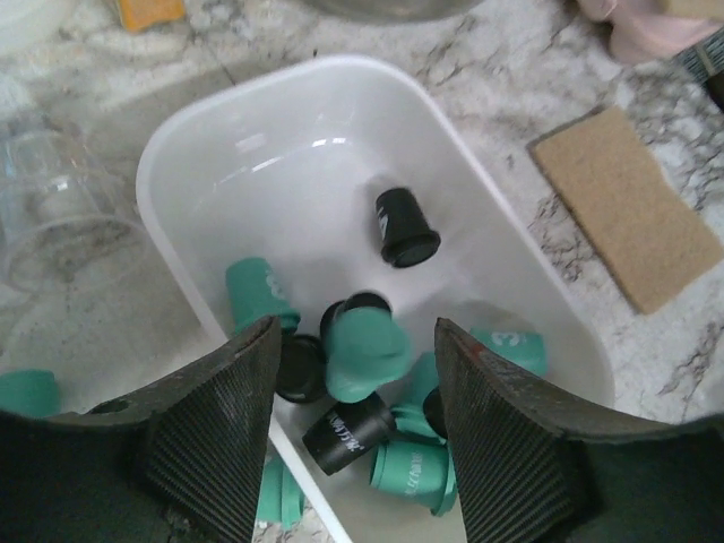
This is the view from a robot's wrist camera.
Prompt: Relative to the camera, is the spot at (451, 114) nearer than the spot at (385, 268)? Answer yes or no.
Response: no

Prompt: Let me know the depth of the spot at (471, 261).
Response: It's roughly 11.0 inches from the lens.

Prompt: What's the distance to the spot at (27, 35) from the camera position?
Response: 10.0 inches or so.

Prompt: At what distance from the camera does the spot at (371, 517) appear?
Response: I'd say 9.3 inches.

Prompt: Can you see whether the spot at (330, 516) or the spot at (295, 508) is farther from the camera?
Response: The spot at (295, 508), it's more distant.

